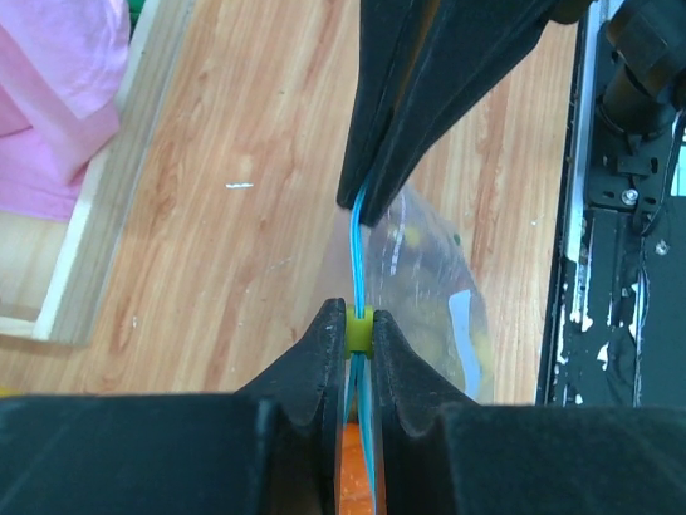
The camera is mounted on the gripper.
Camera-to-spot at (179, 59) range? Spell it out.
fifty-two centimetres
Does the spot at (136, 329) or the spot at (412, 119) sit farther from the camera?
the spot at (136, 329)
Estimate the camera's range to the spot at (611, 462). Spell it out.
three centimetres
Okay, the spot at (630, 92) versus the spot at (305, 82): which one's closer to the camera?
the spot at (630, 92)
